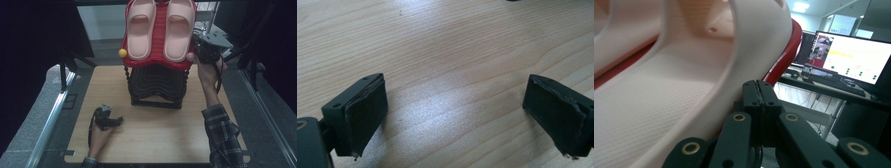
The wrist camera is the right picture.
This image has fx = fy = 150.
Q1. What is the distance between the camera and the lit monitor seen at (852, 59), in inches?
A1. Seen from the camera, the lit monitor seen at (852, 59) lies at a depth of 53.0 inches.

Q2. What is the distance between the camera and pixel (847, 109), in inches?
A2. Seen from the camera, pixel (847, 109) lies at a depth of 62.4 inches.

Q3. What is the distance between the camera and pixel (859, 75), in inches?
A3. Seen from the camera, pixel (859, 75) lies at a depth of 52.7 inches.

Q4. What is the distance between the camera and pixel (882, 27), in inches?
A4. Seen from the camera, pixel (882, 27) lies at a depth of 133.4 inches.

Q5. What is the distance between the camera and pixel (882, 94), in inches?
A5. Seen from the camera, pixel (882, 94) lies at a depth of 49.9 inches.

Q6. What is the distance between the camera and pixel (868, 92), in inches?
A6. Seen from the camera, pixel (868, 92) lies at a depth of 52.0 inches.

